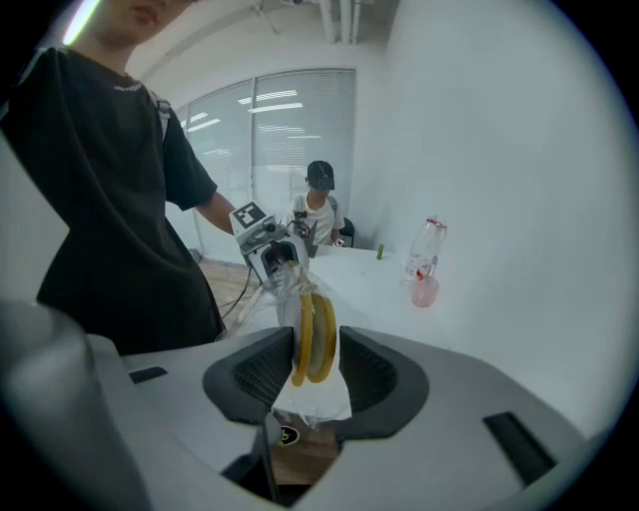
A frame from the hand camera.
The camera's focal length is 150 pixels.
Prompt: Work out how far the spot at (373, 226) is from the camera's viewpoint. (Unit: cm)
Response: 127.1 cm.

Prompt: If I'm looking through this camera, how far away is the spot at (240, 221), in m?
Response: 0.267 m.

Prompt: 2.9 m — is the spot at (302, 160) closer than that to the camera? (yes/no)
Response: Yes.

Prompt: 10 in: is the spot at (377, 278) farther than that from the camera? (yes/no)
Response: Yes.

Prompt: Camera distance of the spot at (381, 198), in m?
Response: 1.089 m.

